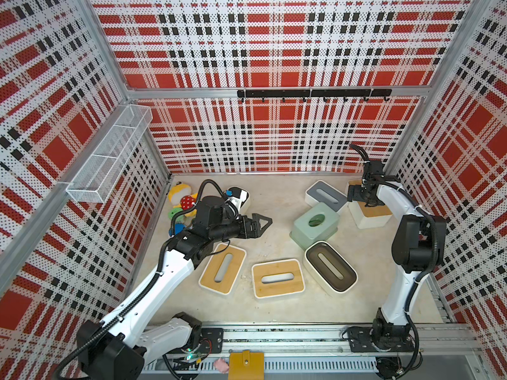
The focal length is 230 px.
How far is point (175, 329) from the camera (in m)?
0.59
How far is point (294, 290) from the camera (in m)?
0.80
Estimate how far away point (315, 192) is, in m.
1.09
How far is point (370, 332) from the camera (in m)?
0.75
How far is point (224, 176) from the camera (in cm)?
129.3
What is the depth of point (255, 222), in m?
0.63
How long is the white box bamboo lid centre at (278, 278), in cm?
18.3
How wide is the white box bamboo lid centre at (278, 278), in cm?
12.1
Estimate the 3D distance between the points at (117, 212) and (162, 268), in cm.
53.2
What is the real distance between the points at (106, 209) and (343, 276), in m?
0.87
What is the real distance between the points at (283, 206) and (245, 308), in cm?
47.4
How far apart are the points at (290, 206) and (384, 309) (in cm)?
56.8
